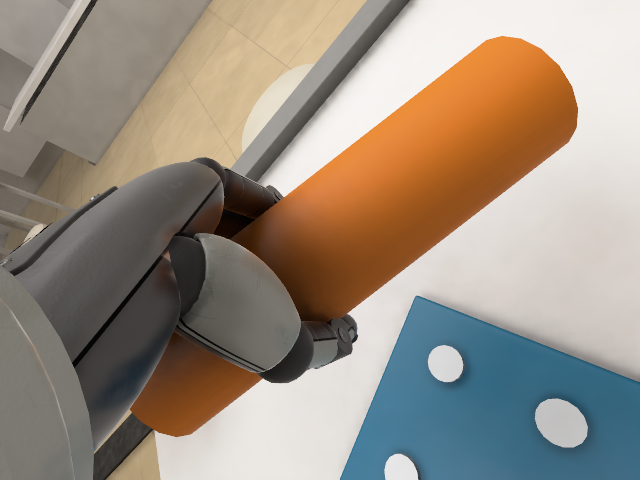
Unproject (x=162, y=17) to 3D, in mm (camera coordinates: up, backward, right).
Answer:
(2163, -3351, -1531)

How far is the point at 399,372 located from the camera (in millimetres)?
236

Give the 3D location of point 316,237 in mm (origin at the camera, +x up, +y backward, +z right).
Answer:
(1, -113, -1)

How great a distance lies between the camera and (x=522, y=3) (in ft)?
0.963

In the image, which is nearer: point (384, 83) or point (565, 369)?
point (565, 369)

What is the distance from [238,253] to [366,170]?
56 millimetres

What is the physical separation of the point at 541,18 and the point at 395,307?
10.24 inches

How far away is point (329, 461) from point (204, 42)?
11.952 ft

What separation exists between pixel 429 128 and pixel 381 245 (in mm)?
42

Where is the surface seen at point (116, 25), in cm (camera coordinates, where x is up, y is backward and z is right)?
(201.3, -323.5, -191.0)

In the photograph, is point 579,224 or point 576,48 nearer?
point 579,224

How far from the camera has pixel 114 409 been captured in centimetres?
5.5

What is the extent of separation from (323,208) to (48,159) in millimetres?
6770

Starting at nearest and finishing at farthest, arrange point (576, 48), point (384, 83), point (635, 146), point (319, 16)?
1. point (635, 146)
2. point (576, 48)
3. point (384, 83)
4. point (319, 16)

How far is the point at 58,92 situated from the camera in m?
3.348

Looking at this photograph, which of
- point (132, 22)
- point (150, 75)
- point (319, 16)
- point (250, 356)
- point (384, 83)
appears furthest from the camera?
point (150, 75)

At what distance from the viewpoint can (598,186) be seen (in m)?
0.213

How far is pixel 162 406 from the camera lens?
0.114 meters

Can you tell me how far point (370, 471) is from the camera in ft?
0.736

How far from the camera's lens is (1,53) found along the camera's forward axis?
4.361m

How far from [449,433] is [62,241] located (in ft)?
0.726

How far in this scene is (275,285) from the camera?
0.285ft
